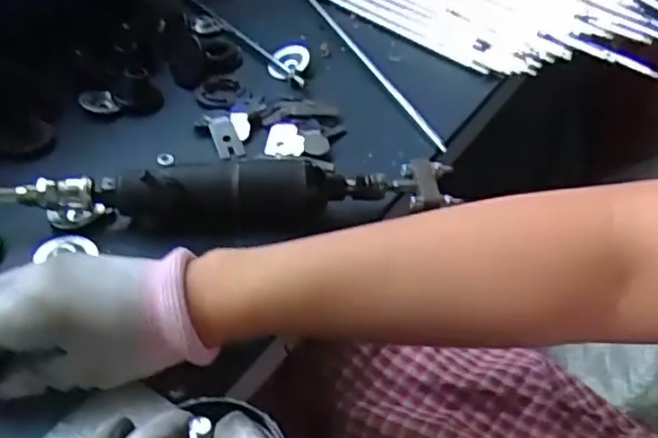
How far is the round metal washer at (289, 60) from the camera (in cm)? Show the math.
Edge pixels: (267, 66), (310, 65)
Real size across the view ≈ 4.0 cm
Size in the image = sqrt((310 - 267)^2 + (66 - 65)^2) = 43 px
Focal length ≈ 640 px
Depth = focal length * real size / size in the image = 640 * 4.0 / 43 = 59.5 cm
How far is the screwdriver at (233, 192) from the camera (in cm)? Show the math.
Edge pixels: (18, 203), (440, 184)
Real size across the view ≈ 28.4 cm
Size in the image = sqrt((440 - 18)^2 + (203 - 184)^2) = 422 px
Depth = focal length * real size / size in the image = 640 * 28.4 / 422 = 43.1 cm
